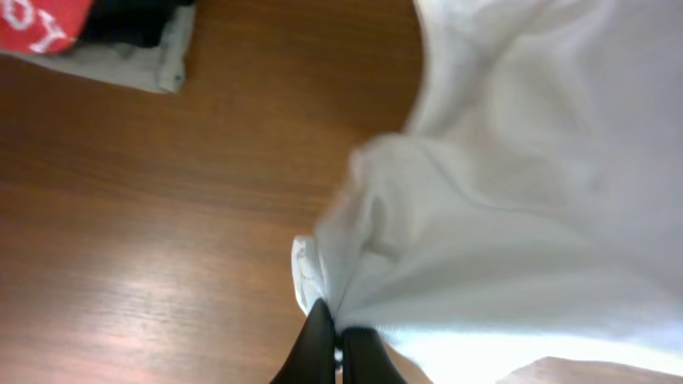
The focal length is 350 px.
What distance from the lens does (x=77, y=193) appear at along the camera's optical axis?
364 millimetres

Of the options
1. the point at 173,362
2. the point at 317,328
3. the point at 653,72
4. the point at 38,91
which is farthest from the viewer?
the point at 173,362

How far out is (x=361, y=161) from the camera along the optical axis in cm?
33.4

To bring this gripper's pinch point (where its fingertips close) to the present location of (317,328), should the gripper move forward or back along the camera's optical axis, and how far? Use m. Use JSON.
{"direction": "back", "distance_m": 0.021}

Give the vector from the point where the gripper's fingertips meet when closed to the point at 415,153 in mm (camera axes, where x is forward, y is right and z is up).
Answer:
(228, 69, 71)

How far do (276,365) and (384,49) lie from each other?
35.3 cm

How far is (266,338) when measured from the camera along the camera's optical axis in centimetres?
38.5

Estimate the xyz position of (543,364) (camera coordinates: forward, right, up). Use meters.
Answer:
(0.362, 0.212, -0.181)

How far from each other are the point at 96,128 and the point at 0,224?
16.5cm

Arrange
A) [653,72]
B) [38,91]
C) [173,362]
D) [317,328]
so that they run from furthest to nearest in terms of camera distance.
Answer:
[173,362]
[38,91]
[653,72]
[317,328]

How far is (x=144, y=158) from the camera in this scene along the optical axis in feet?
1.147

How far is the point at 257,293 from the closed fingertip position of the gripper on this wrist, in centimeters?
30.2

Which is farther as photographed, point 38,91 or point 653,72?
point 38,91

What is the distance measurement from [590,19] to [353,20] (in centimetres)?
19.9

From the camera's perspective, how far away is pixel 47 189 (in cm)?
36.5

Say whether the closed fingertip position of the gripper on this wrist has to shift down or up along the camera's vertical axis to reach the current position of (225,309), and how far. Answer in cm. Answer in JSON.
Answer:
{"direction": "down", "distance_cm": 9.5}

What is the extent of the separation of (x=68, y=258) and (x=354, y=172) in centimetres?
33.3

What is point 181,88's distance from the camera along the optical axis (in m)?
0.333

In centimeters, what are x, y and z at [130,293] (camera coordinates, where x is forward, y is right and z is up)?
(38.5, -23.8, -11.3)

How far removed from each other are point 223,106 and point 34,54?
17.3cm

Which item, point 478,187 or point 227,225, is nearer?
point 478,187

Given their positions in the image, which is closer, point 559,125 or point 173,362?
point 559,125

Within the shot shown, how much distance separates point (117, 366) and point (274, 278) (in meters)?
0.231

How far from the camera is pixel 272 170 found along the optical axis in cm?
34.3

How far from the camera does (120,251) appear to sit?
0.374 metres

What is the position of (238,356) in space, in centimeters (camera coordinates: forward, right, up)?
(39.3, -11.9, -18.7)

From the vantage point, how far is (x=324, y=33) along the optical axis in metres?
0.313
